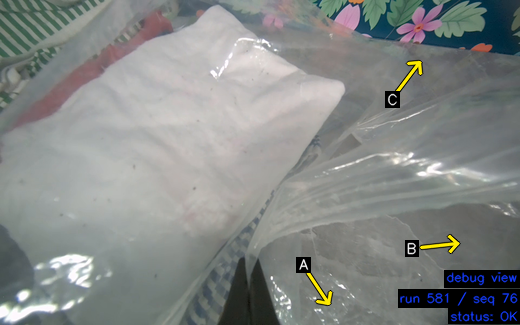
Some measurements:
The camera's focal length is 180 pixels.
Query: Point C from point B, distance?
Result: 26.2 centimeters.
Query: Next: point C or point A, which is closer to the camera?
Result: Point A.
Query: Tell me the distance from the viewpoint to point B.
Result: 17.4 centimeters.
